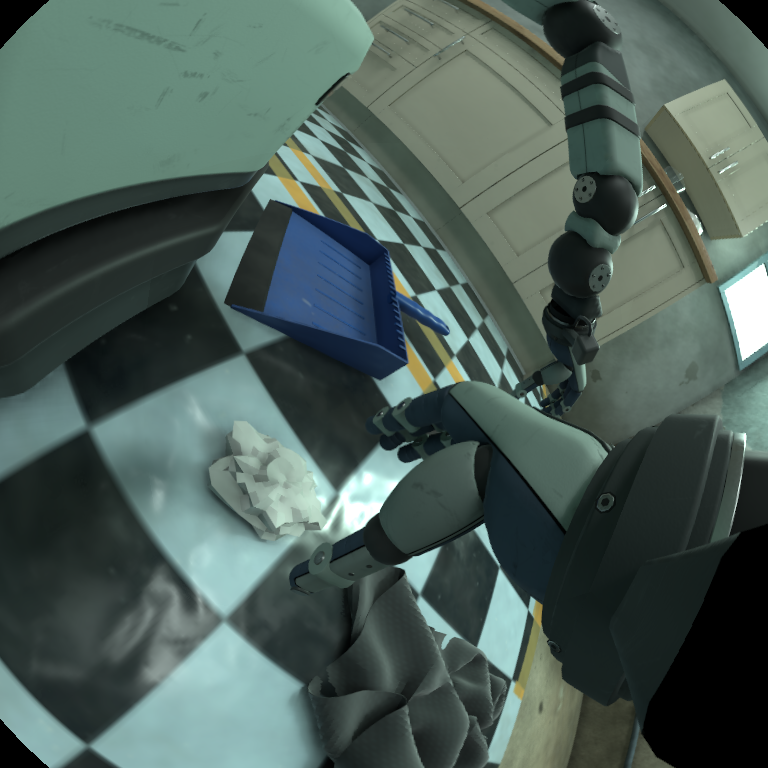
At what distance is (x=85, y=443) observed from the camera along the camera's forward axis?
123 millimetres

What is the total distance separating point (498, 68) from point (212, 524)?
1482mm

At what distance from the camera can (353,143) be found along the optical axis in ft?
3.272

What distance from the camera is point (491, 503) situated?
0.219ft

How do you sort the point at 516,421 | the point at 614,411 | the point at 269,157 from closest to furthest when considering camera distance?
the point at 516,421 → the point at 269,157 → the point at 614,411

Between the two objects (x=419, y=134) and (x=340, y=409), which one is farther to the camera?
(x=419, y=134)

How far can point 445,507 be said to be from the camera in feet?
0.244

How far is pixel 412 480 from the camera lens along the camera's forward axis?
8.3 cm

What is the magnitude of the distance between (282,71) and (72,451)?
22.2cm

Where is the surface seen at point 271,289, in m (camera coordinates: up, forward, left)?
(0.102, 0.305, 0.121)

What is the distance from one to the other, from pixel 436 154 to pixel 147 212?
3.821 ft

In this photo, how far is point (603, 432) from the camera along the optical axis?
1.518 m

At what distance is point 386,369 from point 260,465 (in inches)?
8.28

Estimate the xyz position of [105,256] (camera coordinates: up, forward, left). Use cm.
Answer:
(5.5, 8.6, 12.1)

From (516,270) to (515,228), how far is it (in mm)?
155

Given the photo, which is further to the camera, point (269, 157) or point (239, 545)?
point (239, 545)

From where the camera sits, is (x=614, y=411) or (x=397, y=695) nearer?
(x=397, y=695)

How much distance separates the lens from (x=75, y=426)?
12.0 centimetres

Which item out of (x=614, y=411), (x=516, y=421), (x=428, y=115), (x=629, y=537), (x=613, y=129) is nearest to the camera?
(x=629, y=537)

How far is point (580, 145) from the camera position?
18.4 cm

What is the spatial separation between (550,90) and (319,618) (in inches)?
57.97

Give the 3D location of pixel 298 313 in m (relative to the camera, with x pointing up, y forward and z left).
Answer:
(0.077, 0.323, 0.094)

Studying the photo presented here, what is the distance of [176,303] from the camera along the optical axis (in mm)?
214
